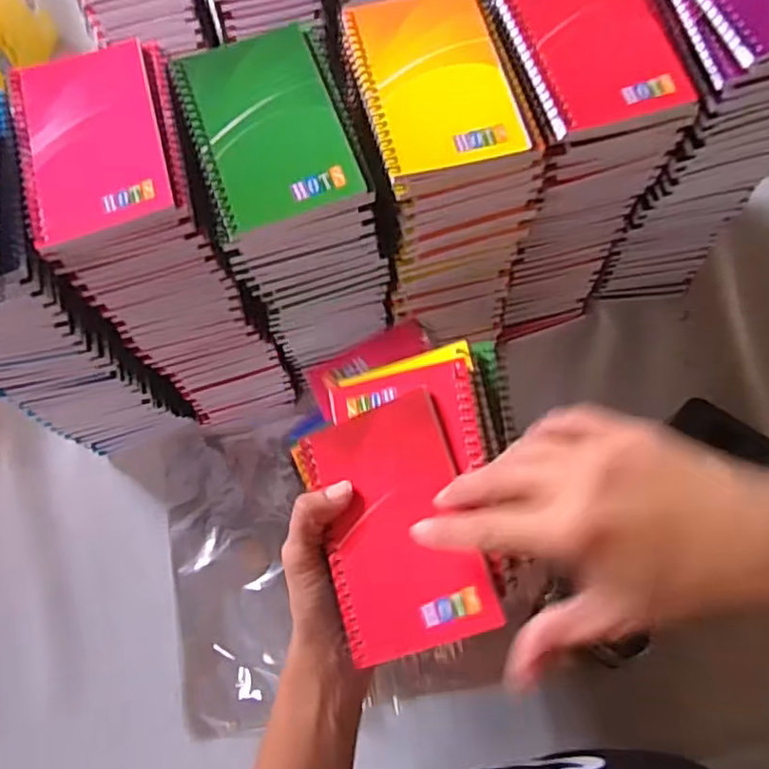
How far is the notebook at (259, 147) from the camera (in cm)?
38.9
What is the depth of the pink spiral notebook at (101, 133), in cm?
38.5
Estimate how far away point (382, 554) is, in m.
0.35
